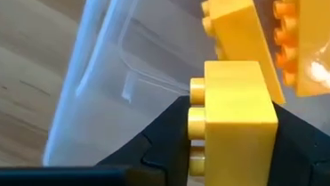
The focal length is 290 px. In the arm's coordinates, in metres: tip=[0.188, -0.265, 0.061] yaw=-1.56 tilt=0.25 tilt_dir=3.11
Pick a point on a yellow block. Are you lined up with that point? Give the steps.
Yellow block: at (237, 126)
Spot straight below the gripper: (223, 107)
Gap right in the picture ≈ 0.001 m
Gap up in the picture ≈ 0.016 m, after correcting for the viewing angle (in raw pixels, the point is below the landing spot)
Picture right, in the arm's axes = (cos(yaw), sin(yaw)) = (cos(-1.56), sin(-1.56)) = (0.011, -1.000)
Picture up, in the arm's axes = (-sin(yaw), cos(yaw)) = (1.000, 0.011)
Move = gap right × picture right + gap up × picture up = 0.001 × (0.011, -1.000) + 0.016 × (1.000, 0.011) = (0.016, -0.001) m
Goal = tip + move = (0.188, -0.265) + (0.016, -0.001) = (0.204, -0.266) m
Distance to move = √(0.016² + (-0.001)²) = 0.016 m
Lined up (within 0.02 m)? 0.016 < 0.02, so yes
